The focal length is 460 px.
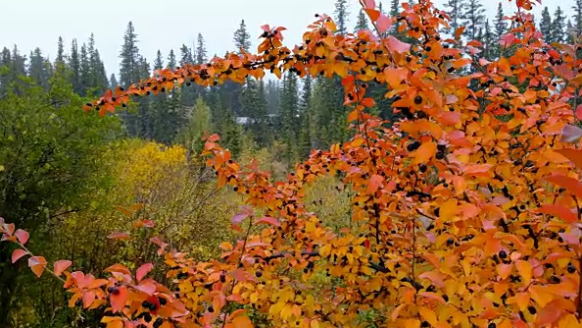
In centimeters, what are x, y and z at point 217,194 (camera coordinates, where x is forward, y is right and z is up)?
(829, -134, -56)

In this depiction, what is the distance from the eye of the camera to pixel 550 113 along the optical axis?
83.2 inches

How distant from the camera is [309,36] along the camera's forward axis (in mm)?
1760

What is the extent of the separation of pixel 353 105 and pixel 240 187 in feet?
2.53

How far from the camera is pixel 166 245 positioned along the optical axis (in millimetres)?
1997

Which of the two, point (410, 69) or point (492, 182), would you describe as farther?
point (492, 182)

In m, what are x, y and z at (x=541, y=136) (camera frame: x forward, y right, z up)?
(1.92, 1.05, 0.12)

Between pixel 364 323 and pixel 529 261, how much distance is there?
4.81 ft

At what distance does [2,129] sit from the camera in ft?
18.6

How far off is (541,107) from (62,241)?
21.7 ft

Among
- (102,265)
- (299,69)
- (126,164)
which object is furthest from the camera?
(126,164)

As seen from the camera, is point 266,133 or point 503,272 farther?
point 266,133

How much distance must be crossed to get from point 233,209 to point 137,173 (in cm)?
243

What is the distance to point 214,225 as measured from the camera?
7.82 meters

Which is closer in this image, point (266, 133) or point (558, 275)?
point (558, 275)

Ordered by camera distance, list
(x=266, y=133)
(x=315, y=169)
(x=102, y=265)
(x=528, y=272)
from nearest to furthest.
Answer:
(x=528, y=272), (x=315, y=169), (x=102, y=265), (x=266, y=133)

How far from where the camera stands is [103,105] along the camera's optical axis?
2.28 m

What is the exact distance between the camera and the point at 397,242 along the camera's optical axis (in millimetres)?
2441

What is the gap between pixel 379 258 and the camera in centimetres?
244

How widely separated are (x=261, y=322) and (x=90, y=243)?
3.19 meters

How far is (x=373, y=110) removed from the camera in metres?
27.5

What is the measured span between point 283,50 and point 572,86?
1.51 metres

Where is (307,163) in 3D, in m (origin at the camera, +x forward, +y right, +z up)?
(3.21, 0.11, 0.00)
